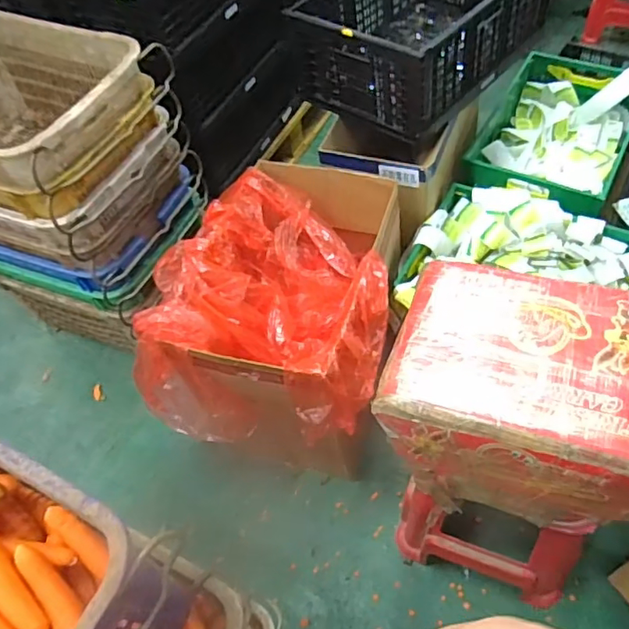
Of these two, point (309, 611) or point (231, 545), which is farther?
point (231, 545)

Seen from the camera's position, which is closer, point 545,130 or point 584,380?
point 584,380

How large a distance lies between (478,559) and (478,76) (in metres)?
1.099

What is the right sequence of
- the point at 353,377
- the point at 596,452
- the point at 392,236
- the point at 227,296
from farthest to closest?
the point at 392,236, the point at 227,296, the point at 353,377, the point at 596,452

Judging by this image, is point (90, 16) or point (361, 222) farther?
point (90, 16)

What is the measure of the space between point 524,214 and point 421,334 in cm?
63.1

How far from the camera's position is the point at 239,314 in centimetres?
117.8

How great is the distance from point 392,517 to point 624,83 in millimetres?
1367

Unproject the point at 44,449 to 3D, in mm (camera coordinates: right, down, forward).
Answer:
(-752, 386, 1606)

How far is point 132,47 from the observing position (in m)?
1.258

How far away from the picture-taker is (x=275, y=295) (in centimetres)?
127.1

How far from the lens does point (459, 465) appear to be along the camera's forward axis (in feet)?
2.727

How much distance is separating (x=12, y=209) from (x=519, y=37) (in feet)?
4.053

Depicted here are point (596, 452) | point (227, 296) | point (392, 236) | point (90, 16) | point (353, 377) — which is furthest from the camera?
point (90, 16)

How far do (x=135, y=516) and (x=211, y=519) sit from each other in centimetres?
21.4

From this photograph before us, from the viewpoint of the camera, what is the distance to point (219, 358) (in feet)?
3.379

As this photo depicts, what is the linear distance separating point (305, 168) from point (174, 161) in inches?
13.45

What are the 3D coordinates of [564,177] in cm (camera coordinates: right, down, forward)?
(68.3, -37.1, 145.9)

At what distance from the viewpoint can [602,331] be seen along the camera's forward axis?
2.542 feet

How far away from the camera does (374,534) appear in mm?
1262

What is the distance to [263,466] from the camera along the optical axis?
1400 mm

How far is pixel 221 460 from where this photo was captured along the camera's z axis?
1448 millimetres

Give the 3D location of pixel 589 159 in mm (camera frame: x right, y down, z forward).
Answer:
(788, -441, 1528)
